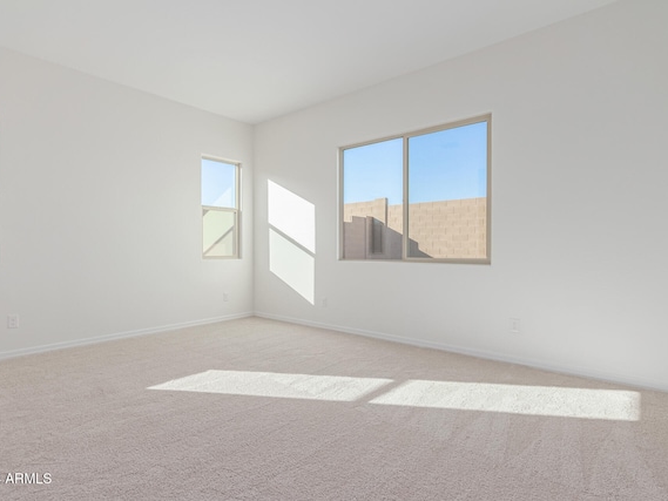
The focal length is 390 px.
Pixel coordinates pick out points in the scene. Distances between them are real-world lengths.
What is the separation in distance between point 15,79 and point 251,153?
2.74 meters

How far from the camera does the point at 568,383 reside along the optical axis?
9.37 feet

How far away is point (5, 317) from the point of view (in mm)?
3643

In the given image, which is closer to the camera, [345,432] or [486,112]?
[345,432]

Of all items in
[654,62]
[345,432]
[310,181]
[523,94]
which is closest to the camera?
[345,432]

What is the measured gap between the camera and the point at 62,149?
397cm

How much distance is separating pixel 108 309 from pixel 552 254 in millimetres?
4497

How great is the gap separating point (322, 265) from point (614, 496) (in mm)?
3700

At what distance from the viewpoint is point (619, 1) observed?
9.22 ft

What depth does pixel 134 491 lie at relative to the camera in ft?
5.35

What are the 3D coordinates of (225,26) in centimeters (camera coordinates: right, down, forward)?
(-89, -186, 321)

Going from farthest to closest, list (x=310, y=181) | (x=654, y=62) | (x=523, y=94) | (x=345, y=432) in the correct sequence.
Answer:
(x=310, y=181) > (x=523, y=94) > (x=654, y=62) > (x=345, y=432)

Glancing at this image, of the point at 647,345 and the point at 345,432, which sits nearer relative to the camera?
the point at 345,432

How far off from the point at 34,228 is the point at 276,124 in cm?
309

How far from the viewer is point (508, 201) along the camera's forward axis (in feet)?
11.1

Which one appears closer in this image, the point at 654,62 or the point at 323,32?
the point at 654,62

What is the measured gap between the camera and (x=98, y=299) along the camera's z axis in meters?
4.24

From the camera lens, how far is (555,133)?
3116mm

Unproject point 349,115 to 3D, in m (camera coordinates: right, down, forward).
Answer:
(0.19, -1.62, 4.61)

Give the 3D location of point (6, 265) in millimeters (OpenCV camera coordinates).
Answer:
(-3026, 141, 3645)

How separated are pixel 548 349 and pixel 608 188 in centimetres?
136

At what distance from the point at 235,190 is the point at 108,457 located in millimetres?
4240

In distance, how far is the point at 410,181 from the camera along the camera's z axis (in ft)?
13.8
